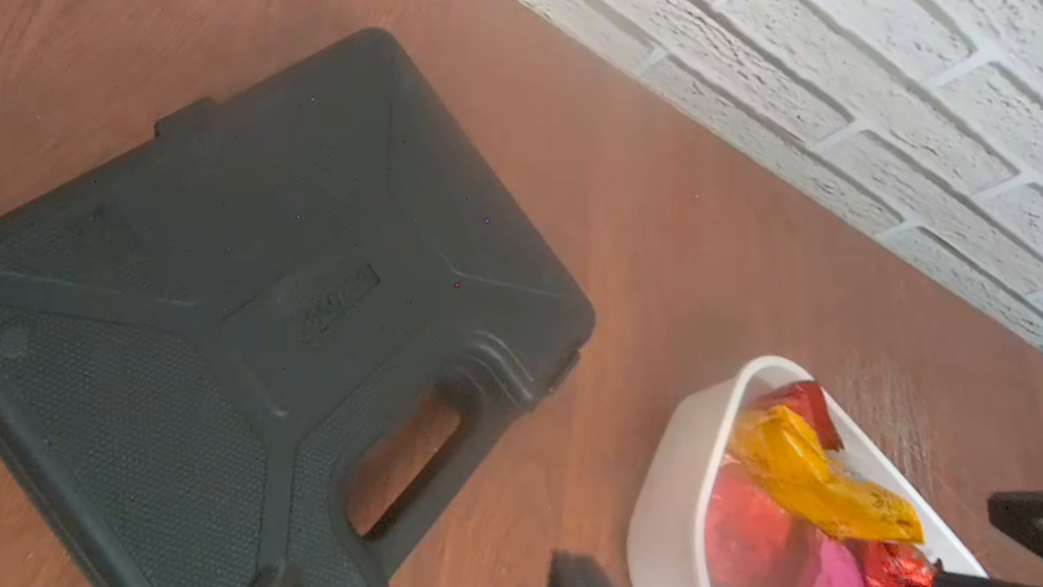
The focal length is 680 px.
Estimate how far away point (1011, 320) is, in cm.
71.4
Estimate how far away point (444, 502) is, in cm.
29.4
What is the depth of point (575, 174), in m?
0.473
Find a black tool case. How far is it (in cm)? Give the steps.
Location: (188, 330)
Edges: (55, 527), (507, 195)
Span in the image = sqrt((507 - 55)^2 + (527 - 195)^2) = 561 px
Physical span ≈ 22.4 cm
Distance = focal length * physical span / span in the image = 680 * 22.4 / 561 = 27.2 cm
